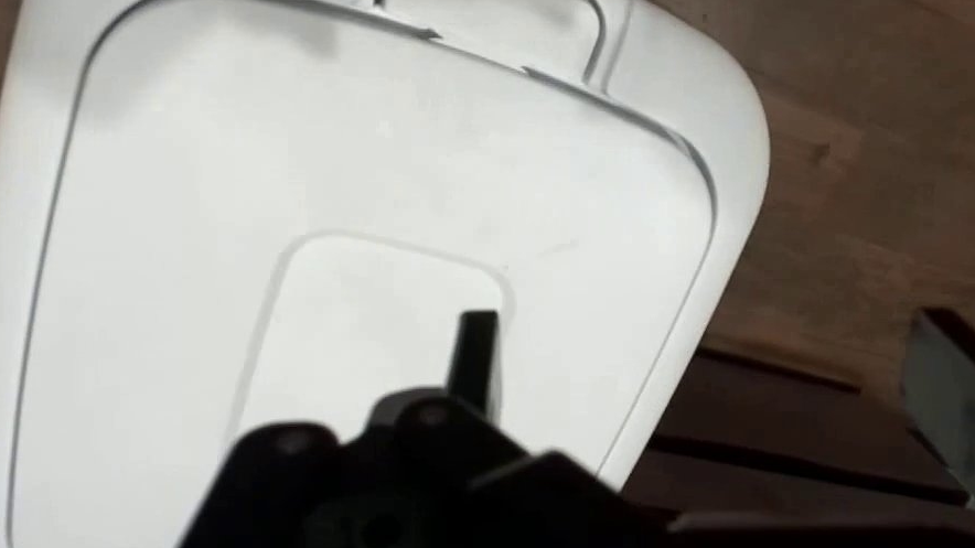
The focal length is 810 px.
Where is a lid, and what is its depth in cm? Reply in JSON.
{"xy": [334, 185], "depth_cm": 32.3}
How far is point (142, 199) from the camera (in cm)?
30.9
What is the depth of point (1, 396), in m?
0.35
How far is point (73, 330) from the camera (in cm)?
33.1
